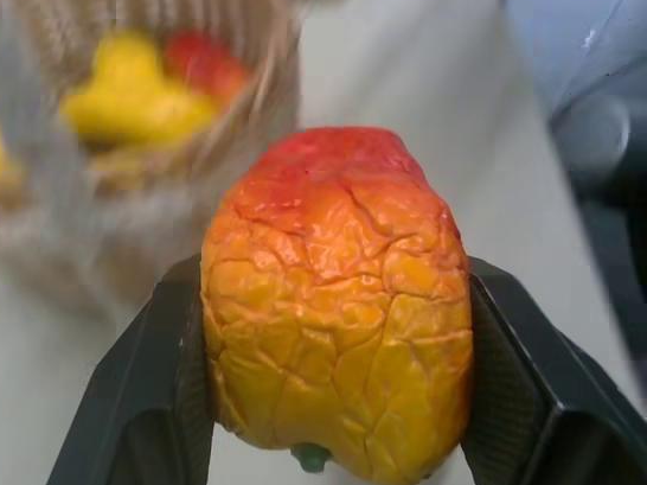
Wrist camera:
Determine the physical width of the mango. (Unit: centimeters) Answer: Looks like 4.0cm.
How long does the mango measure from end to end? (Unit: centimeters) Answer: I'd say 5.9cm.
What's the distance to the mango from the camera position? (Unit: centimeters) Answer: 6.4cm.
